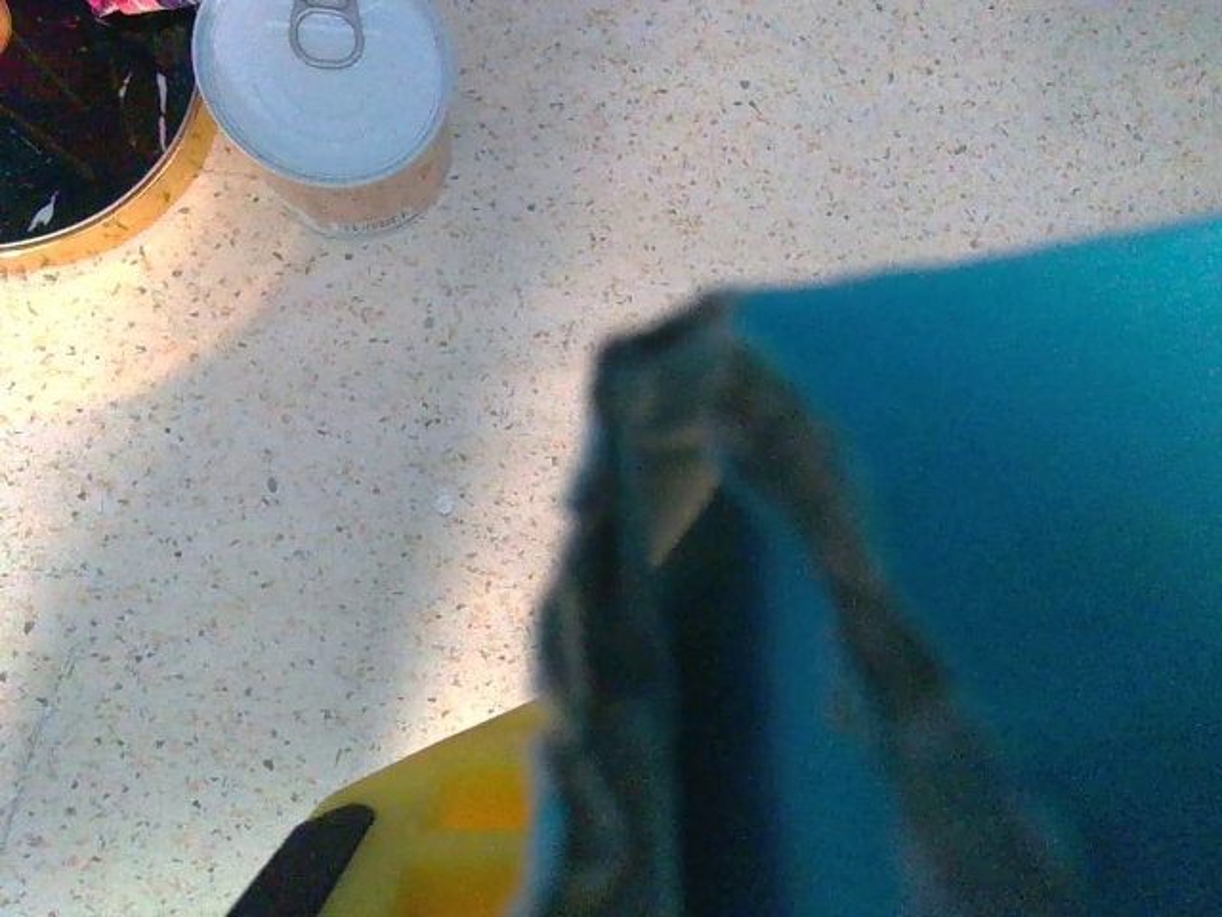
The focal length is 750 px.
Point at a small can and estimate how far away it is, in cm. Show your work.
Location: (335, 106)
Endpoints: (214, 118), (449, 118)
Size in the image = 449 − 214 = 235 px
Physical size ≈ 6.9 cm
Depth = focal length × physical size ÷ size in the image = 750 × 6.9 ÷ 235 = 22.0 cm
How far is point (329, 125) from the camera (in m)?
0.23
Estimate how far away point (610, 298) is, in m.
0.31
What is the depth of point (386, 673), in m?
0.29
